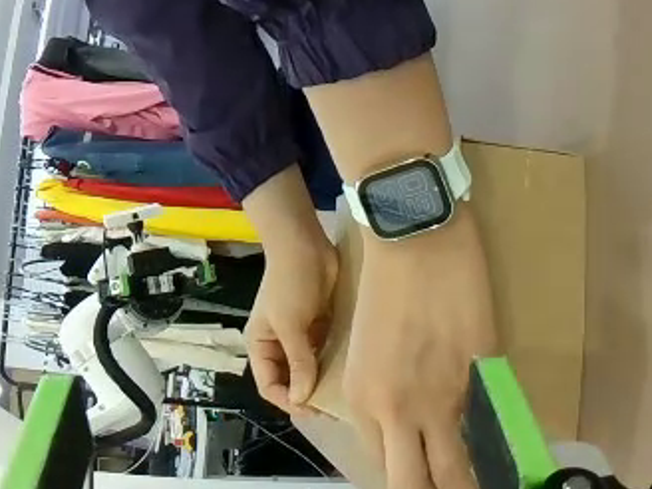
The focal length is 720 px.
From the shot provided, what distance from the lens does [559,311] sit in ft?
1.320

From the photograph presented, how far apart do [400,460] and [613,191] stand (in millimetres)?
189

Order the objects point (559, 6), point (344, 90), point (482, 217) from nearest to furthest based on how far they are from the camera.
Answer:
point (344, 90) → point (482, 217) → point (559, 6)

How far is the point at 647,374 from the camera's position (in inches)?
13.66

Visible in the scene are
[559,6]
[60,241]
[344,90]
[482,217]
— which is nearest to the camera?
[344,90]

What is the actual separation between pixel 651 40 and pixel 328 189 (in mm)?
537

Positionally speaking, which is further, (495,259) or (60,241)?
(60,241)

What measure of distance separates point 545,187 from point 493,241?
4.6 centimetres

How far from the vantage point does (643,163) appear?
360 millimetres

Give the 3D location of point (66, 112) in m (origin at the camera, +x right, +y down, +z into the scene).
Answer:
(-0.792, -0.398, 2.073)

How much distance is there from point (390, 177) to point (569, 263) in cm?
13.6

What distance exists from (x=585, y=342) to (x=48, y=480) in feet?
1.157

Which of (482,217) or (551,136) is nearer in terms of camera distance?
(482,217)

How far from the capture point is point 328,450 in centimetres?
87.0

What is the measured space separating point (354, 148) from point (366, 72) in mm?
38

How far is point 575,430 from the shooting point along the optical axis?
0.403 m

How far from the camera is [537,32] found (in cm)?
47.0

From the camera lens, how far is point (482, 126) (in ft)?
1.809

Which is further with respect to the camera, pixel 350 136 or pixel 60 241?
pixel 60 241

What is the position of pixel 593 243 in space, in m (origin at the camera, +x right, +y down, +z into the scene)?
(0.157, 0.002, 0.402)

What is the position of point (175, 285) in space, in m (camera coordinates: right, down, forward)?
(-0.182, 0.051, 0.865)

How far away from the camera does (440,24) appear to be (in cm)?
63.3

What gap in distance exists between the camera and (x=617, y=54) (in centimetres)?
38.2
